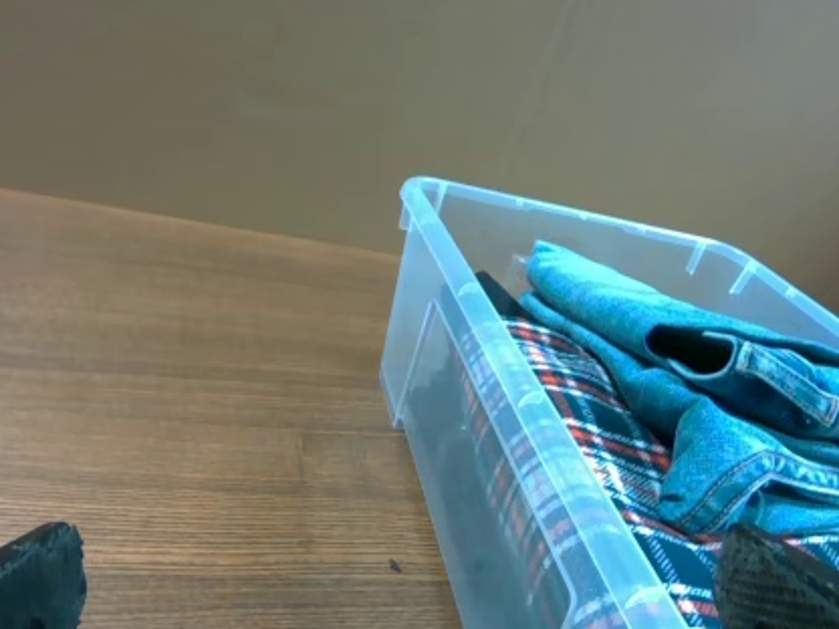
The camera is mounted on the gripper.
The z-distance from the camera to the denim is 272 millimeters.
To be level with the container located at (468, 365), the gripper must still advance 168 millimeters.
To line the gripper up with the container, it needs to move 27 millimeters right.
Relative to the gripper, the denim is on the right.
